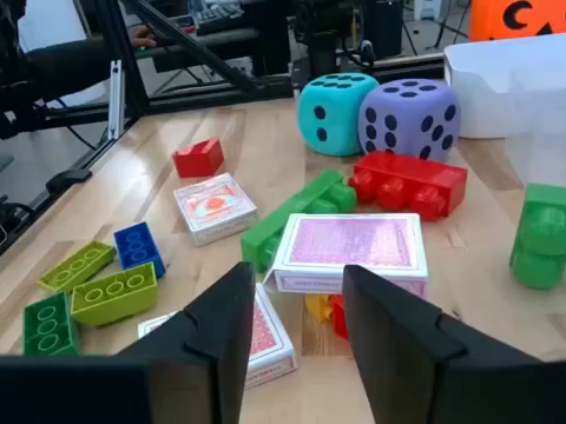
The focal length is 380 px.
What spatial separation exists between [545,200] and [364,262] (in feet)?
0.393

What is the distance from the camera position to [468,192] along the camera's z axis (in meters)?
0.374

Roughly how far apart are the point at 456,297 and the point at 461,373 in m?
0.237

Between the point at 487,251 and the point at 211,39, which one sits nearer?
the point at 487,251

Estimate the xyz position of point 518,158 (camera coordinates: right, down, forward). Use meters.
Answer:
(0.234, -0.053, 0.393)

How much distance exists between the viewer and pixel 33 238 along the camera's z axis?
0.393 m

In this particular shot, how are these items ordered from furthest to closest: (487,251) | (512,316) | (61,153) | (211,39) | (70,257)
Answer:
(211,39) > (61,153) > (70,257) > (487,251) > (512,316)

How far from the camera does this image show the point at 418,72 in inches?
26.92

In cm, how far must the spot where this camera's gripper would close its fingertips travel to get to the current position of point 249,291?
2.5

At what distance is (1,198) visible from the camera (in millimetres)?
441

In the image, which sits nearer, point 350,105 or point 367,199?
point 367,199

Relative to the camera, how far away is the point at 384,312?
78mm

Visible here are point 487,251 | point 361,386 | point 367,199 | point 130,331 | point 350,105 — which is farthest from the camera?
point 350,105

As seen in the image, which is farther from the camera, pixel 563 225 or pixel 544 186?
pixel 544 186

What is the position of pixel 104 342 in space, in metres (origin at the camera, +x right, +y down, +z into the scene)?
(-0.128, 0.093, 0.266)

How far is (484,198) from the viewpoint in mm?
362

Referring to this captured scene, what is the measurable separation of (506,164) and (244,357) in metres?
0.411

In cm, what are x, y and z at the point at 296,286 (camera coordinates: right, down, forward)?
(0.8, 4.6, 23.5)

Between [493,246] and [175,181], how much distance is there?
34.2 centimetres

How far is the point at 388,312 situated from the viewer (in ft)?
0.249

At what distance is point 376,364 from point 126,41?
2.469 feet

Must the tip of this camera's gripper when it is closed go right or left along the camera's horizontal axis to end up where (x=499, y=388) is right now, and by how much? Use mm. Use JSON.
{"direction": "right", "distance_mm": 21}

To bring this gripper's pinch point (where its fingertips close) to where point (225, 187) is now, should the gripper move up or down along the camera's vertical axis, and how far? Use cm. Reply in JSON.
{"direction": "up", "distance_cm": 4.4}

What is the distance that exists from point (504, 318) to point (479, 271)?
0.044 meters

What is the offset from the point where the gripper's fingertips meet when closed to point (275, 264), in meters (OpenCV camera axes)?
(-0.010, 0.014, 0.133)

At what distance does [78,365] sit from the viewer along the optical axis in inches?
1.33

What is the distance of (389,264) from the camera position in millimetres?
233
